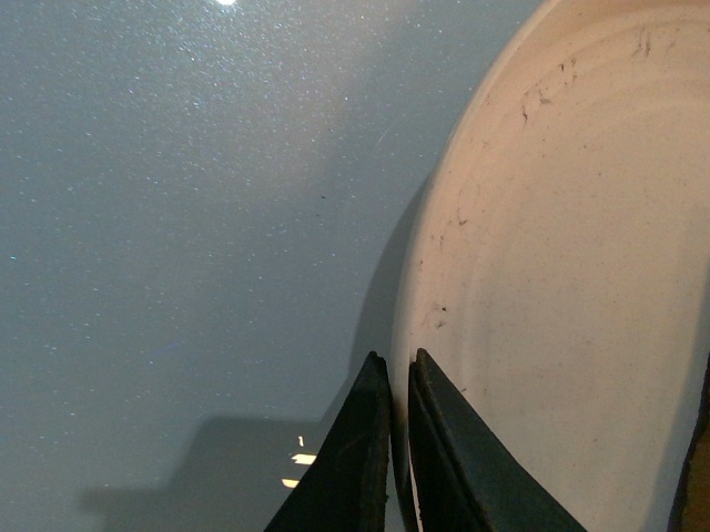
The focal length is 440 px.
The depth of the spot at pixel column 33, row 267 is 11 centimeters.
The depth of the spot at pixel column 287, row 42 is 12 centimeters.
Taking depth into account, the spot at pixel column 135, row 188 and the spot at pixel column 95, row 387 are 5 centimeters apart.
Between the spot at pixel column 638, row 75 and the spot at pixel column 95, row 387, the one that lies farther from the camera is the spot at pixel column 638, row 75.
As the crow flies, the spot at pixel column 638, row 75 to the spot at pixel column 33, row 267 is 17 centimeters.
Seen from the camera, the spot at pixel column 59, row 367 lies at a depth of 11 centimeters.
The spot at pixel column 135, row 188 is at a depth of 11 centimeters.
The depth of the spot at pixel column 121, row 305 is 11 centimeters.
